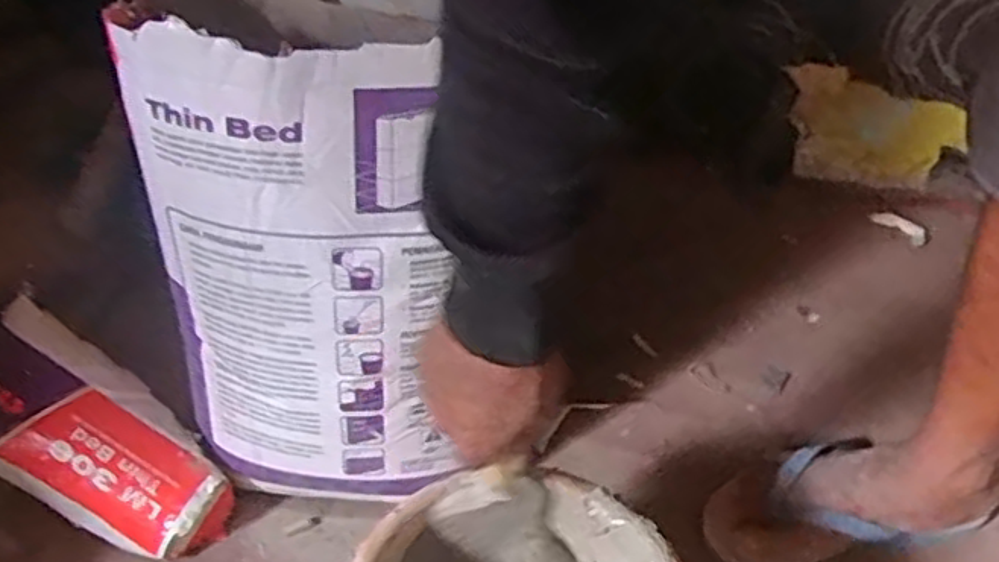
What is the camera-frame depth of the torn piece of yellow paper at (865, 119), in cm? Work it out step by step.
Opposite edges: (790, 117), (967, 143)
Actual size across the view ≈ 21.8 cm
Size in pixels = √((967 − 790)² + (143 − 117)²) = 179 px
Focal length ≈ 890 px
Distance from the camera = focal length × actual size / size in pixels = 890 × 21.8 / 179 = 108.4 cm
